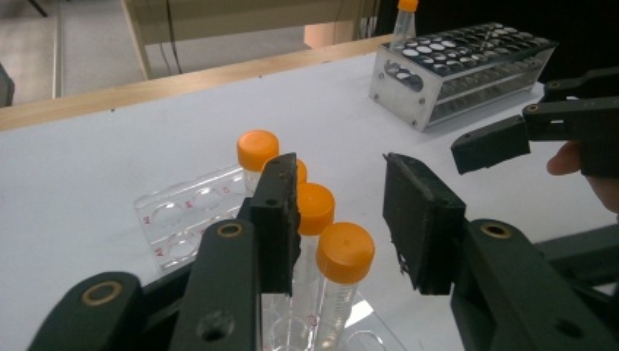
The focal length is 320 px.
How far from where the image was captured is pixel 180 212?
187 millimetres

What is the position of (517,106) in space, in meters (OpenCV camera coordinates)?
(0.296, -0.099, 0.447)

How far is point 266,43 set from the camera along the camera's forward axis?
7.935ft

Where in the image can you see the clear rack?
(175, 223)

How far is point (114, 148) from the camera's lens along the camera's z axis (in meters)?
0.333

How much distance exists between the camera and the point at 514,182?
32.9 centimetres

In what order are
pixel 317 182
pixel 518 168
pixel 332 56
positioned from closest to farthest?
1. pixel 317 182
2. pixel 518 168
3. pixel 332 56

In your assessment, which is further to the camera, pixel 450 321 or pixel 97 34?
pixel 97 34

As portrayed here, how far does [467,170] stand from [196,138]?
0.910 ft

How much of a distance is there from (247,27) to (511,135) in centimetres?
162.4

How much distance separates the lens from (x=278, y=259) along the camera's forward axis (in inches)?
3.22

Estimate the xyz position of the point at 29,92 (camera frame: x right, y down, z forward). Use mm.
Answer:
(-1497, -442, 1686)

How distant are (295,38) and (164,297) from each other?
270.7cm

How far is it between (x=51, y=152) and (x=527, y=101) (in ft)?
1.979

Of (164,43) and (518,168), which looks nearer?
(518,168)

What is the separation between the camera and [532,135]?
0.173 meters

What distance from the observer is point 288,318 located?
14.7cm

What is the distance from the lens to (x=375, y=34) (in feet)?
5.162
